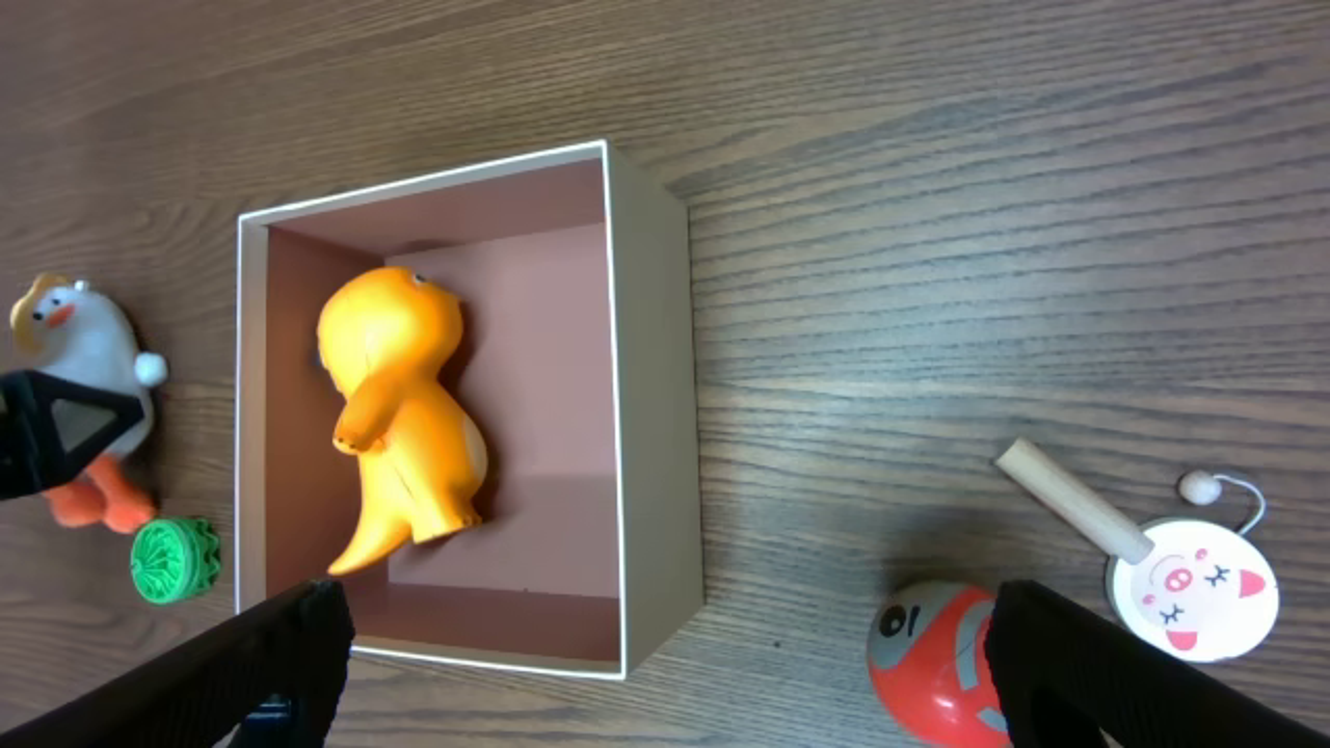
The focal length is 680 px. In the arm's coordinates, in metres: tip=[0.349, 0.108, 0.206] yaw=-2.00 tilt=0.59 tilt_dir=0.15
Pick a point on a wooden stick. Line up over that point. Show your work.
Wooden stick: at (1077, 505)
Going straight down, the gripper lands at: (828, 476)
Offset right in the image ≈ 0.092 m
Offset up in the image ≈ -0.005 m
Image right, in the arm's axes = (cos(yaw), sin(yaw)) = (cos(-2.00), sin(-2.00)) = (-0.416, -0.909)
Image up, in the arm's axes = (-sin(yaw), cos(yaw)) = (0.909, -0.416)
Move = offset right × image right + offset up × image up = 0.092 × (-0.416, -0.909) + (-0.005) × (0.909, -0.416) = (-0.043, -0.082) m
Goal = tip + move = (0.349, 0.108) + (-0.043, -0.082) = (0.306, 0.026) m
Length of the move = √((-0.043)² + (-0.082)²) = 0.093 m
Lined up before moving (within 0.02 m)? 0.093 ≥ 0.02, so no
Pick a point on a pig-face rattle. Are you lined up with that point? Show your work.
Pig-face rattle: at (1193, 599)
Going straight down, the gripper lands at: (828, 476)
Offset right in the image ≈ 0.128 m
Offset up in the image ≈ -0.037 m
Image right, in the arm's axes = (cos(yaw), sin(yaw)) = (cos(-2.00), sin(-2.00)) = (-0.416, -0.909)
Image up, in the arm's axes = (-sin(yaw), cos(yaw)) = (0.909, -0.416)
Move = offset right × image right + offset up × image up = 0.128 × (-0.416, -0.909) + (-0.037) × (0.909, -0.416) = (-0.087, -0.101) m
Goal = tip + move = (0.349, 0.108) + (-0.087, -0.101) = (0.262, 0.007) m
Length of the move = √((-0.087)² + (-0.101)²) = 0.133 m
Lined up (within 0.02 m)? 0.133 ≥ 0.02, so no
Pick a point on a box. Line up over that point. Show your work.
Box: at (555, 591)
Going straight down, the gripper lands at: (828, 476)
Offset right in the image ≈ -0.135 m
Offset up in the image ≈ -0.062 m
Image right, in the arm's axes = (cos(yaw), sin(yaw)) = (cos(-2.00), sin(-2.00)) = (-0.416, -0.909)
Image up, in the arm's axes = (-sin(yaw), cos(yaw)) = (0.909, -0.416)
Move = offset right × image right + offset up × image up = -0.135 × (-0.416, -0.909) + (-0.062) × (0.909, -0.416) = (0.000, 0.149) m
Goal = tip + move = (0.349, 0.108) + (0.000, 0.149) = (0.349, 0.257) m
Length of the move = √(0.000² + 0.149²) = 0.149 m
Lined up before moving (within 0.02 m)? 0.149 ≥ 0.02, so no
